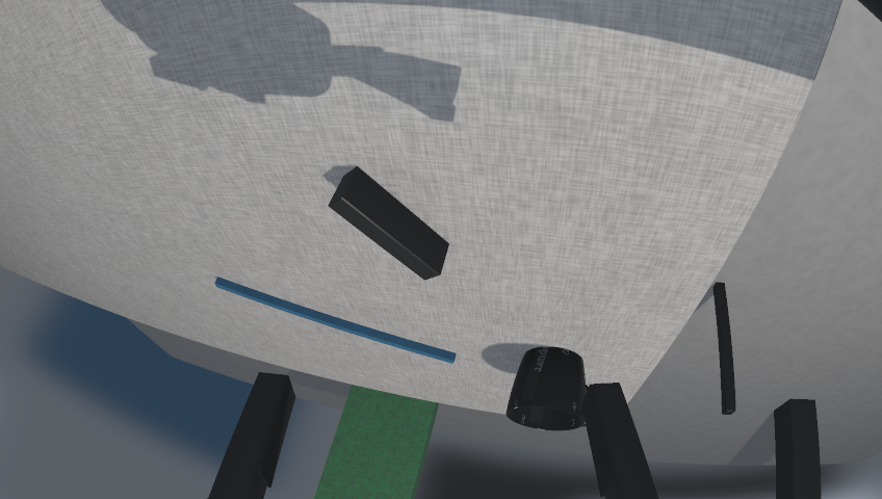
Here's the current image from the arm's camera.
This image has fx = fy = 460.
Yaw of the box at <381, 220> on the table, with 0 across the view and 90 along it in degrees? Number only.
46

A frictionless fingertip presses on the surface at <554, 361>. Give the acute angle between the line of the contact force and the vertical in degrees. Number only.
80

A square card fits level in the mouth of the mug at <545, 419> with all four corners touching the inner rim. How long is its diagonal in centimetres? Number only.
7

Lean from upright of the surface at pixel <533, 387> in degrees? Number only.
4

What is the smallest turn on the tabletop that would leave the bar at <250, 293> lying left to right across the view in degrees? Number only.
10

